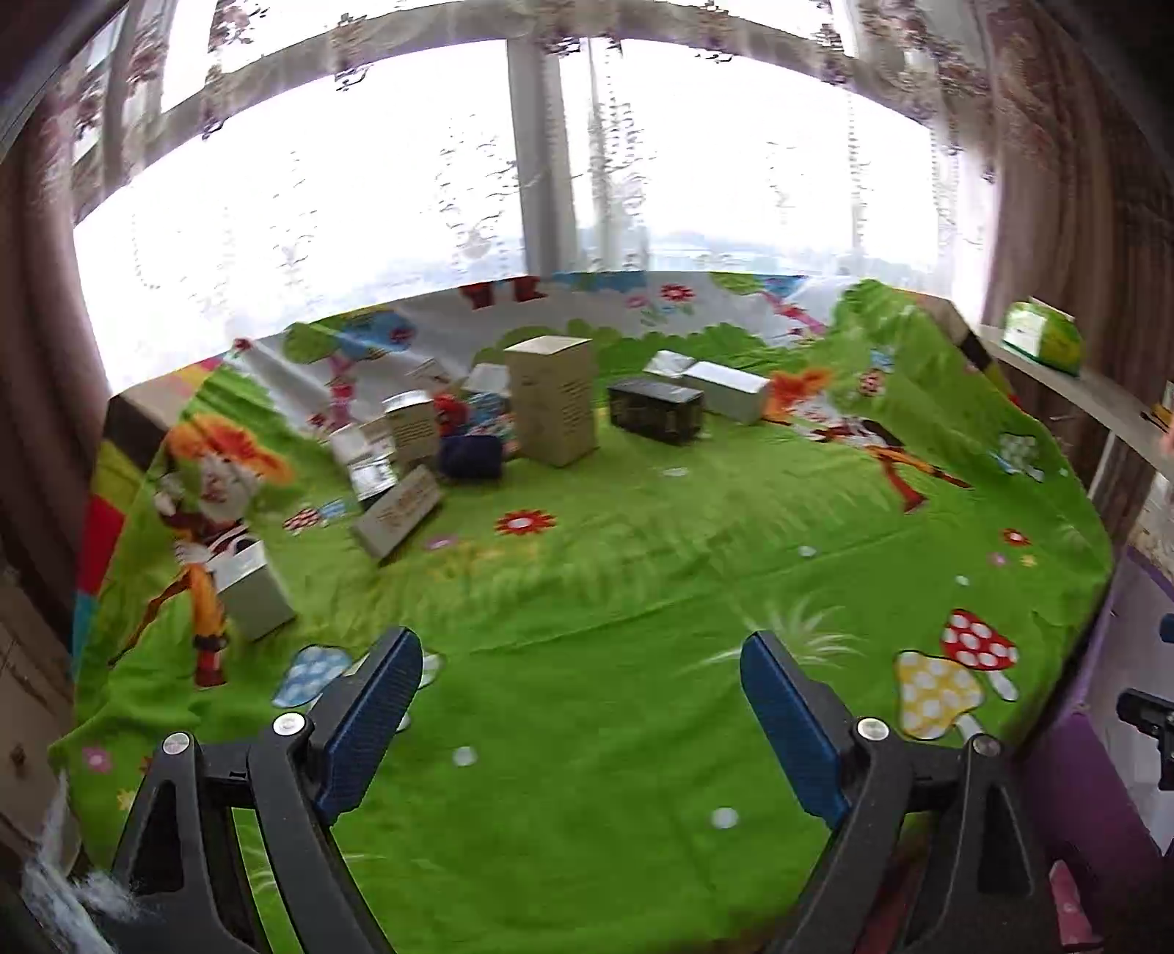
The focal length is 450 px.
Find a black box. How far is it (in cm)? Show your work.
Pixel: (654, 409)
Edge pixels: (608, 401), (701, 419)
Apparent size = √((701 − 608)² + (419 − 401)²) = 95 px
True size ≈ 8.8 cm
Distance = focal length × true size ÷ apparent size = 450 × 8.8 ÷ 95 = 41.7 cm
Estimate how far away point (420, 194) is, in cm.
45.4
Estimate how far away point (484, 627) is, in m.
0.235
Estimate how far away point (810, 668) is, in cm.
19.4
